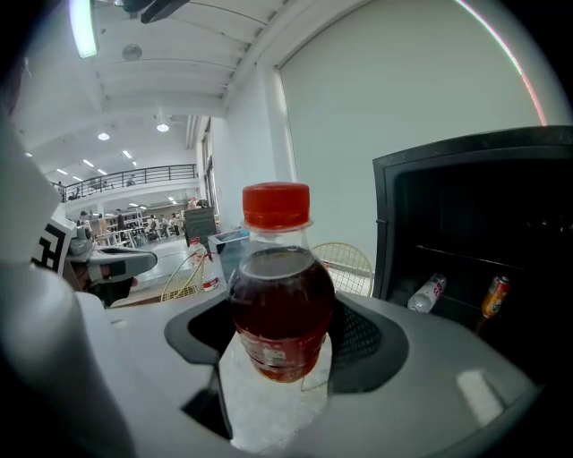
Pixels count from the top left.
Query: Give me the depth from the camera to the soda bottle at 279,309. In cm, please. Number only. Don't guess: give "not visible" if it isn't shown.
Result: 7.1
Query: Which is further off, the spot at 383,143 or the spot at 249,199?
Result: spot at 383,143
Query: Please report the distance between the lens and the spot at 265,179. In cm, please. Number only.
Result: 124.5
